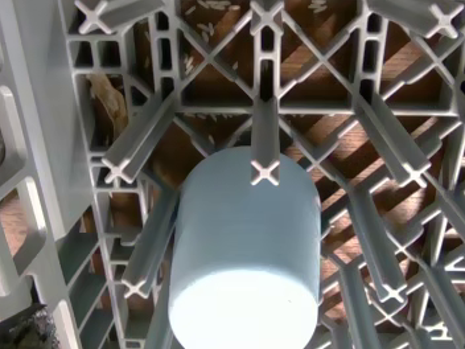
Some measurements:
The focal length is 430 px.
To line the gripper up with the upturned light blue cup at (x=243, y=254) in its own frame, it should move 0.4 centimetres to the left and 2.2 centimetres down.
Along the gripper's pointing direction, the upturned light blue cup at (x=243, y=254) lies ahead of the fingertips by 6.1 centimetres.
